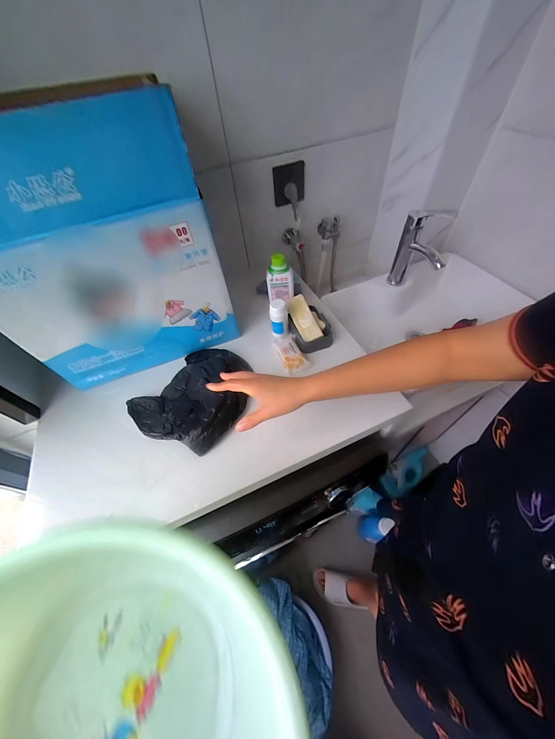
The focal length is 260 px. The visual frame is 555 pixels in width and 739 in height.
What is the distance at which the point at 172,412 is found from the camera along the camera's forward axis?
523 millimetres

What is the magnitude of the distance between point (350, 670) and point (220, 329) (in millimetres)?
1235

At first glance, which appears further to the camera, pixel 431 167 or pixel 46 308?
pixel 431 167

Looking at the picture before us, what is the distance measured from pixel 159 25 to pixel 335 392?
2.840 ft

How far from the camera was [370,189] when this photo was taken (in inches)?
30.14

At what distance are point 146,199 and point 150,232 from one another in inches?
1.99

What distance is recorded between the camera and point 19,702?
264 millimetres

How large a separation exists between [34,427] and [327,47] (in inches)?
34.04

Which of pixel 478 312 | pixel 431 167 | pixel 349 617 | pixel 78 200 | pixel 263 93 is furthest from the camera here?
pixel 349 617

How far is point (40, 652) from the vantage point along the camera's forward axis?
28.1cm

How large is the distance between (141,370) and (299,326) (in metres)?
0.39

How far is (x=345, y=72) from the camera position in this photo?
19.00 inches

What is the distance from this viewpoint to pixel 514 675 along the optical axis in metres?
0.20

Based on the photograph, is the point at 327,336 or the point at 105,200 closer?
the point at 105,200

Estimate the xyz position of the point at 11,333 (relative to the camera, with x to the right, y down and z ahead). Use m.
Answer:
(-0.455, -0.061, 0.445)

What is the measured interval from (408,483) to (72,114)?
4.628 ft

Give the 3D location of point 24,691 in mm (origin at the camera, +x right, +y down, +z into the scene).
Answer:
(-261, 332, 268)

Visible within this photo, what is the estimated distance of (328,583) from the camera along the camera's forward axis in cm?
97.3

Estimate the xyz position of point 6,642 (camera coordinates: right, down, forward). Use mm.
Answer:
(-284, 287, 273)

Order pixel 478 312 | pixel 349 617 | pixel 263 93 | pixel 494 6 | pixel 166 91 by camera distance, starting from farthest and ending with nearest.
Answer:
pixel 349 617 → pixel 478 312 → pixel 263 93 → pixel 494 6 → pixel 166 91

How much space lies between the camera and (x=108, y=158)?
0.33 meters

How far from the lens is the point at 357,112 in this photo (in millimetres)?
647

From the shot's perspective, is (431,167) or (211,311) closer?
(211,311)
